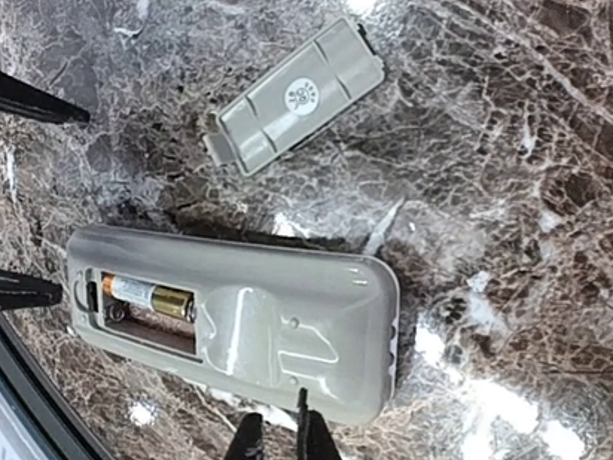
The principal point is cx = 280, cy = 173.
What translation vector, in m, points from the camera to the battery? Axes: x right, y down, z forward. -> [-0.034, 0.041, 0.155]
